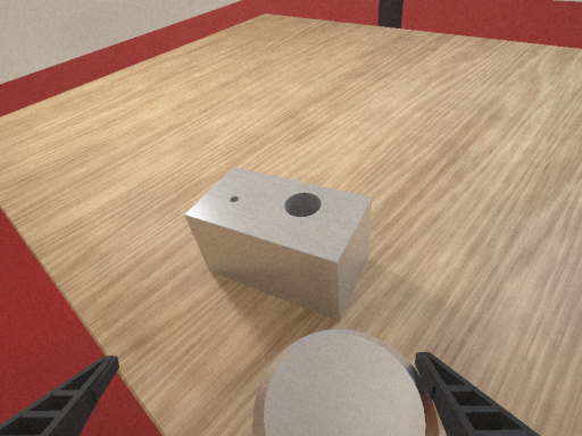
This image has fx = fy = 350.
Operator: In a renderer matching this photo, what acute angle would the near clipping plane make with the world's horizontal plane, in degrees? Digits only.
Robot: 47
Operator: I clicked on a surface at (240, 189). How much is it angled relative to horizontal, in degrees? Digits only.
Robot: 0
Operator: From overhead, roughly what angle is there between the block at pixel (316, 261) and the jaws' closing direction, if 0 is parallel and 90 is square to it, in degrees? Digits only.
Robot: 28
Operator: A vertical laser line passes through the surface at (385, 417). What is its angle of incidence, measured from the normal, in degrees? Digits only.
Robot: 0
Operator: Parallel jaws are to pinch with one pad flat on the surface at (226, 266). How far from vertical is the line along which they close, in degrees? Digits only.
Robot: 90
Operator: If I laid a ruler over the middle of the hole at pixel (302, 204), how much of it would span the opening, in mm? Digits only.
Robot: 28
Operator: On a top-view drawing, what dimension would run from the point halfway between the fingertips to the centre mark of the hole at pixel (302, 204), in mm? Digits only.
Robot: 149
